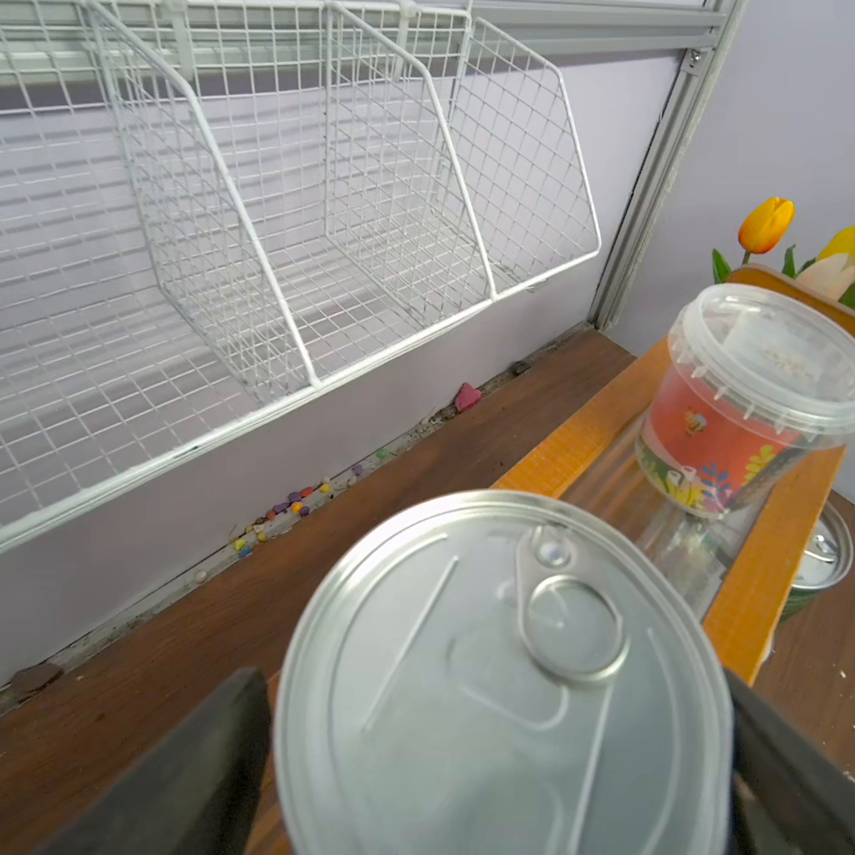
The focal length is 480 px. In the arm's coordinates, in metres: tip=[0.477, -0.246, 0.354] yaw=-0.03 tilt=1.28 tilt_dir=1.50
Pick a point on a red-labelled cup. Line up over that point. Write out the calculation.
Red-labelled cup: at (770, 382)
Going straight down, the gripper lands at: (474, 692)
Error right in the picture ≈ 0.098 m
Error up in the picture ≈ 0.091 m
Picture right, in the arm's axes = (cos(yaw), sin(yaw)) = (cos(-0.03), sin(-0.03)) = (1.000, -0.030)
Picture up, in the arm's axes = (-sin(yaw), cos(yaw)) = (0.030, 1.000)
Move = error right × picture right + error up × picture up = 0.098 × (1.000, -0.030) + 0.091 × (0.030, 1.000) = (0.101, 0.088) m
New position = tip + move = (0.477, -0.246) + (0.101, 0.088) = (0.578, -0.158) m
Distance to move = √(0.101² + 0.088²) = 0.134 m
Lined up before moving (within 0.02 m)? 0.134 ≥ 0.02, so no
